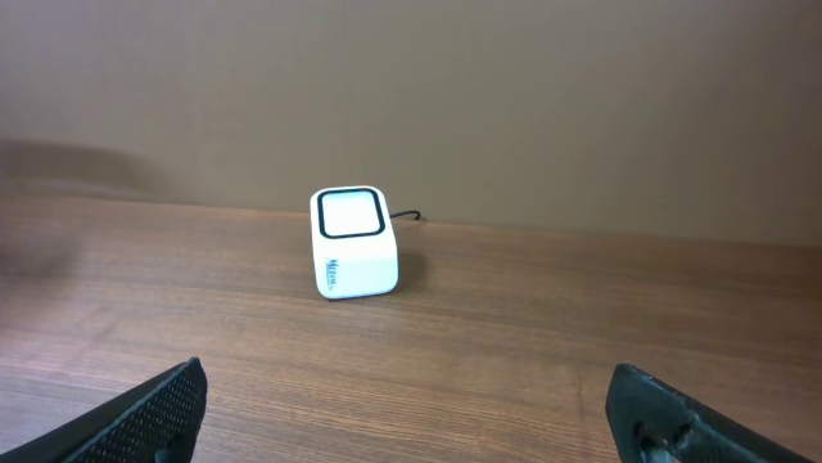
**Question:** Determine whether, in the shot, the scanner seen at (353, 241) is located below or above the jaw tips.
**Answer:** In the shot, the scanner seen at (353, 241) is above the jaw tips.

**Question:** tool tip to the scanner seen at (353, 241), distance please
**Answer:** Estimated at 35.5cm.

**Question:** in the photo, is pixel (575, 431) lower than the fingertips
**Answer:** Yes.

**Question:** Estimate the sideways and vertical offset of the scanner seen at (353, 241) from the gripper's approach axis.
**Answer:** You'd move 5.9cm to the left and 12.4cm down.

